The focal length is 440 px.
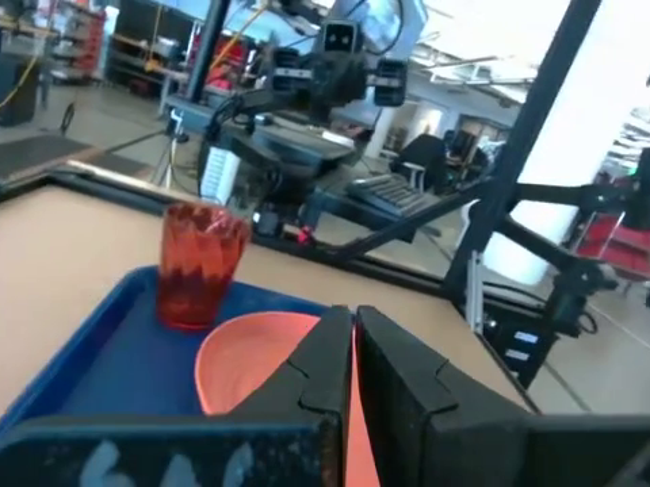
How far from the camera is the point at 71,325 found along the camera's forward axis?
1.514 feet

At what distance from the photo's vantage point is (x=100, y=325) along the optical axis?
0.431 m

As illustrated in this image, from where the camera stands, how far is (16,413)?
0.301 metres

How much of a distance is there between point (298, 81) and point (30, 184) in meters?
0.522

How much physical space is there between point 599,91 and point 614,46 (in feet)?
1.288

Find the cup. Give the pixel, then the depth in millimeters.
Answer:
(199, 265), 483 millimeters

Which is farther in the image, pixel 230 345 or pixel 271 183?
pixel 271 183

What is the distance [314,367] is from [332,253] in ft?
2.761

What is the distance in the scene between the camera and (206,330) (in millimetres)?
523

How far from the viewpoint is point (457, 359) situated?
69.1cm

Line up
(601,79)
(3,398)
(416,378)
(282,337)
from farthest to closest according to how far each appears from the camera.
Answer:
(601,79)
(282,337)
(3,398)
(416,378)

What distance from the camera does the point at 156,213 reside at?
85.5 centimetres

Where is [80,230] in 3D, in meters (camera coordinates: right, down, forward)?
(-0.382, -0.020, 0.673)

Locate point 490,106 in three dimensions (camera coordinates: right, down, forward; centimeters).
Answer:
(192.9, -159.9, 515.6)

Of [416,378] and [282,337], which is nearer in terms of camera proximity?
[416,378]

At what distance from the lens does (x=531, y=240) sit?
0.953 metres

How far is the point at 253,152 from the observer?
83.9 centimetres

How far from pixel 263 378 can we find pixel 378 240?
0.511m
